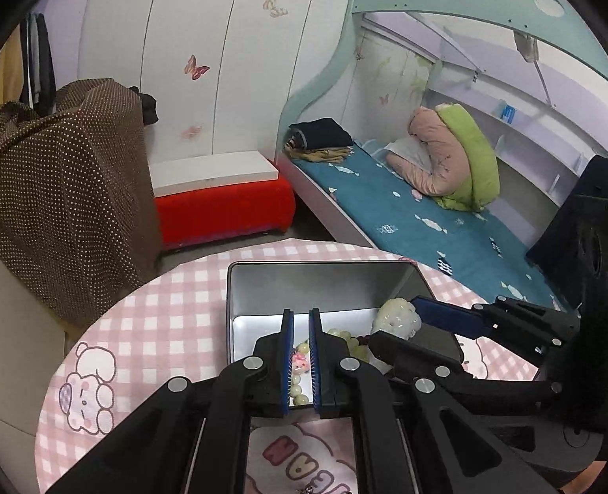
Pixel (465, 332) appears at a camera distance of 123 mm.
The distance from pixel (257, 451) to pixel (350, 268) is 149 mm.
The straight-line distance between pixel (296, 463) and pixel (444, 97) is 2124 mm.
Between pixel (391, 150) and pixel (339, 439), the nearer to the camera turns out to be pixel (339, 439).
